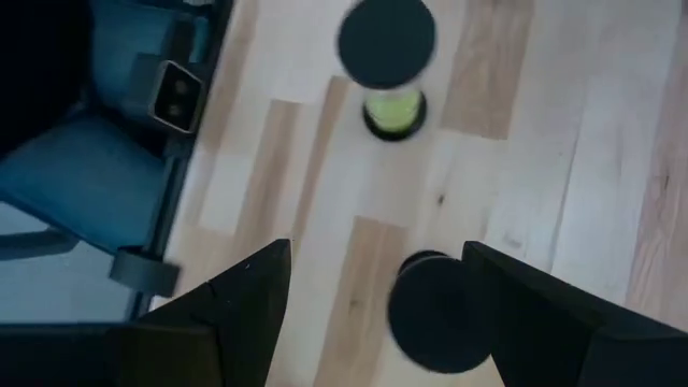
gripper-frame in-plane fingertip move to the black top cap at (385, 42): right 8 millimetres, up 65 millimetres
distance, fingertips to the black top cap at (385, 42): 101 millimetres
